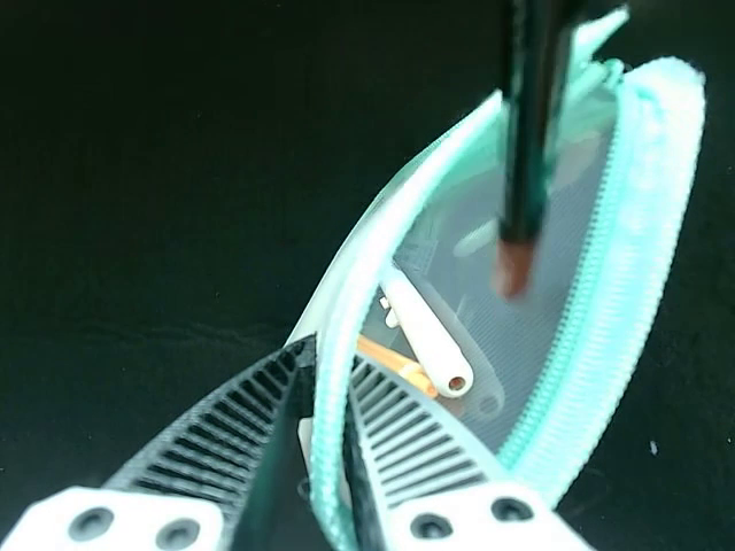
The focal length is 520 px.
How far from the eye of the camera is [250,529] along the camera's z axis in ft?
0.28

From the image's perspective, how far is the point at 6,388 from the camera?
30.5 centimetres

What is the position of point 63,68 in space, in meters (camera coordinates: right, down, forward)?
(-0.177, -0.121, 0.303)

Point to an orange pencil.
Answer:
(385,359)

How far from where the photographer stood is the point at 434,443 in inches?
3.75

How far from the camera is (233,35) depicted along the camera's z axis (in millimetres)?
285

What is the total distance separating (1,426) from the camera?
30.5cm

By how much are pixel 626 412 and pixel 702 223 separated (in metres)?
0.10

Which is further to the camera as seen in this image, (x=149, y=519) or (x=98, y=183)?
(x=98, y=183)

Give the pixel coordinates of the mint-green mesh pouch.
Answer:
(649,219)

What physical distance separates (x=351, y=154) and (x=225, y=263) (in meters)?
0.09

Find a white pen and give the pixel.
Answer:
(425,333)

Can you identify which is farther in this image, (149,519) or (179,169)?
(179,169)

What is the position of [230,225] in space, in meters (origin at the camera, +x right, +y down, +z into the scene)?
(-0.075, -0.028, 0.282)

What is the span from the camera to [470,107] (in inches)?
10.32

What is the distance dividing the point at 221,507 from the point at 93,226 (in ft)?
0.86

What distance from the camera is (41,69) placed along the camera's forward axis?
1.002 ft

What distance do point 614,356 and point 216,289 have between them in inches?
8.62

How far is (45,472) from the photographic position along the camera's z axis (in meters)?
0.30

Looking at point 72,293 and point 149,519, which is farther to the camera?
point 72,293
